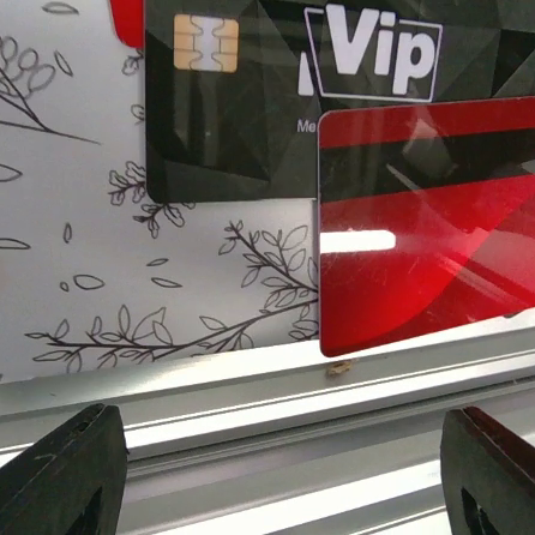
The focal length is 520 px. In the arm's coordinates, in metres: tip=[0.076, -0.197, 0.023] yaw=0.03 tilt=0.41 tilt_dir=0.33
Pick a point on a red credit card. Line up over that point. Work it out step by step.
Red credit card: pixel (469, 187)
Spot straight below the gripper: (243, 367)
Gap right in the picture ≈ 0.052 m
Gap up in the picture ≈ 0.037 m
Picture right, in the arm's axes = (cos(yaw), sin(yaw)) = (cos(0.03), sin(0.03)) = (1.000, 0.030)
Picture up, in the arm's axes = (-sin(yaw), cos(yaw)) = (-0.030, 1.000)
Move = gap right × picture right + gap up × picture up = 0.052 × (1.000, 0.030) + 0.037 × (-0.030, 1.000) = (0.051, 0.039) m
New position = tip + move = (0.076, -0.197) + (0.051, 0.039) = (0.127, -0.158) m
Length of the move = √(0.051² + 0.039²) = 0.064 m
Lined up before the move (within 0.02 m)? 0.064 ≥ 0.02, so no
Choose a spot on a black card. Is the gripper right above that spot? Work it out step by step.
Black card: pixel (289, 40)
Spot straight below the gripper: (243, 367)
Gap right in the picture ≈ 0.008 m
Gap up in the picture ≈ 0.069 m
Picture right, in the arm's axes = (cos(yaw), sin(yaw)) = (cos(0.03), sin(0.03)) = (1.000, 0.030)
Picture up, in the arm's axes = (-sin(yaw), cos(yaw)) = (-0.030, 1.000)
Move = gap right × picture right + gap up × picture up = 0.008 × (1.000, 0.030) + 0.069 × (-0.030, 1.000) = (0.006, 0.069) m
New position = tip + move = (0.076, -0.197) + (0.006, 0.069) = (0.082, -0.128) m
Length of the move = √(0.006² + 0.069²) = 0.069 m
Lined up (within 0.02 m)? 0.069 ≥ 0.02, so no
